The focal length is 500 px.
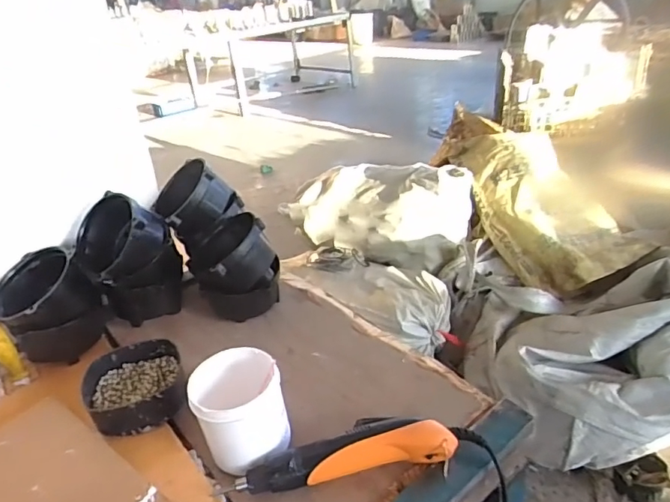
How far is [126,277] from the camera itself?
72.7cm

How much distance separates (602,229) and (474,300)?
1.459 ft

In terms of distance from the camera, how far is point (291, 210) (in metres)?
2.102

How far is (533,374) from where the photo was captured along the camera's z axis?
129.3 cm

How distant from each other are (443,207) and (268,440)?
1.334m

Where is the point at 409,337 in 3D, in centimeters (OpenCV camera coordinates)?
(22.0, 25.5, 148.2)

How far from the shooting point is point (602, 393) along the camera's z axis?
121.1 cm

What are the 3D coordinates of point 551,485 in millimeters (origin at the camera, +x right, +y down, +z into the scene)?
(600, 650, 1398)

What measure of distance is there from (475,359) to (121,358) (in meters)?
1.170

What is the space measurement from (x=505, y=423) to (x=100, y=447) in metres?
0.475

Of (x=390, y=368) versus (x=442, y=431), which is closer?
(x=442, y=431)

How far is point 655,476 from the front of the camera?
4.437 ft

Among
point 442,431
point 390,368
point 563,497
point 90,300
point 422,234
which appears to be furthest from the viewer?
point 422,234

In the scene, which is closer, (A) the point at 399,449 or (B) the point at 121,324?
(A) the point at 399,449

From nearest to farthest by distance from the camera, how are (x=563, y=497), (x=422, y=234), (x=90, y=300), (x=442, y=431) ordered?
(x=442, y=431) → (x=90, y=300) → (x=563, y=497) → (x=422, y=234)

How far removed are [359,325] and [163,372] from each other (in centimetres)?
28.2

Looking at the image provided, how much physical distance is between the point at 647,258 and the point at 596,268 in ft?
0.493

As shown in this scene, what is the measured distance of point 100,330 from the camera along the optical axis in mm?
815

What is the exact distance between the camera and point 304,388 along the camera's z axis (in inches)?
26.82

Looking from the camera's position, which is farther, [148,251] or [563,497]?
[563,497]

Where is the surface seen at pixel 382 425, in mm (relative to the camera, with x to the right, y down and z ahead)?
(51, 187, 540)

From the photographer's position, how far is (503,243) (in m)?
1.725

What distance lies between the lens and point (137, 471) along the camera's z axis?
0.557 meters
